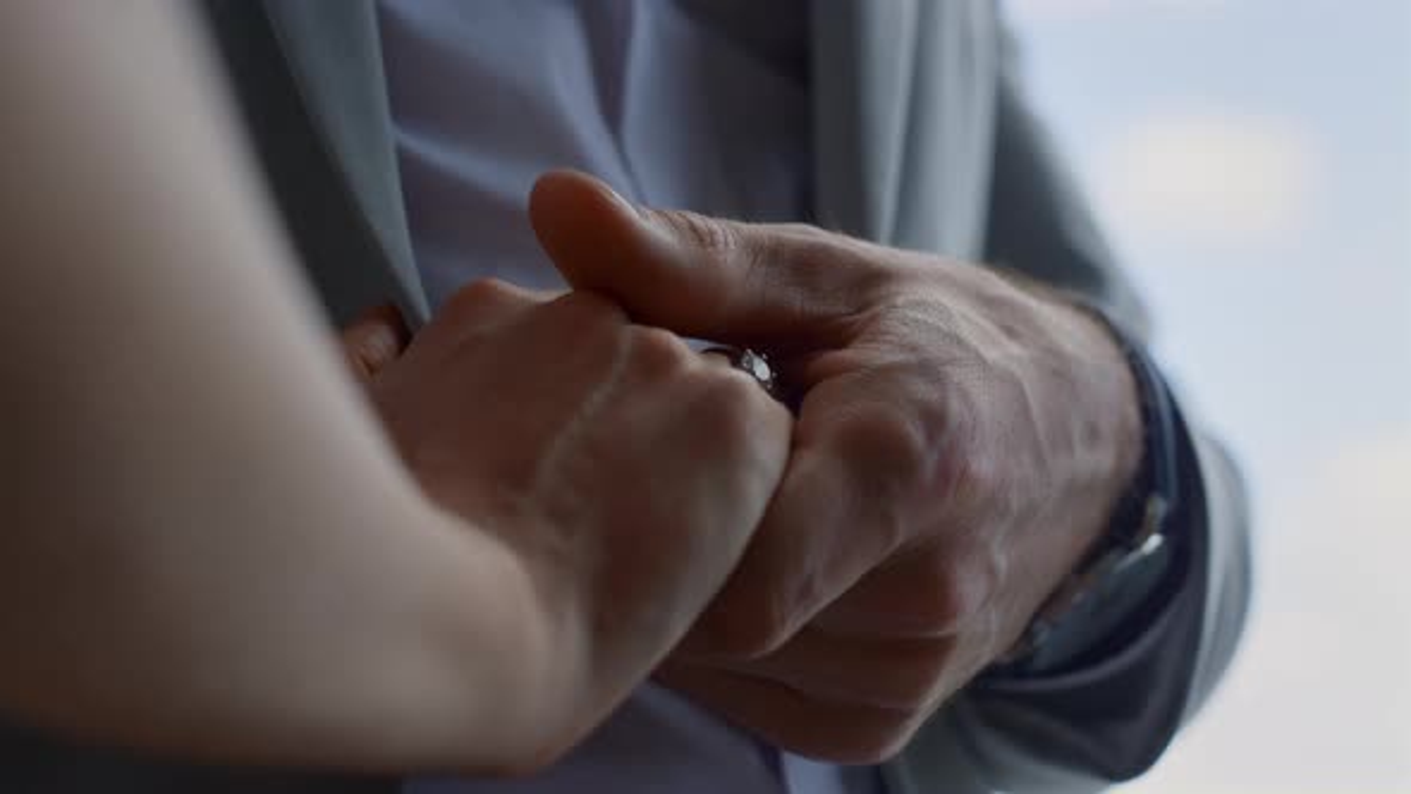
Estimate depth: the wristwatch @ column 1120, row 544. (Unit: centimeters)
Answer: ~46.1 centimeters.
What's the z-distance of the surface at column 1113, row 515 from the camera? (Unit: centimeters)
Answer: ~46.2 centimeters.
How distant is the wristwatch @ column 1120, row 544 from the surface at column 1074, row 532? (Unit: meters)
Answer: ~0.020 meters.
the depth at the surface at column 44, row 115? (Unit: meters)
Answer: ~0.238 meters.
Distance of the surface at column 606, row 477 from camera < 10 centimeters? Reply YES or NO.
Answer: NO.
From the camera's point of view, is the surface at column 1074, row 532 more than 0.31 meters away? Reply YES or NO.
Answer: YES.
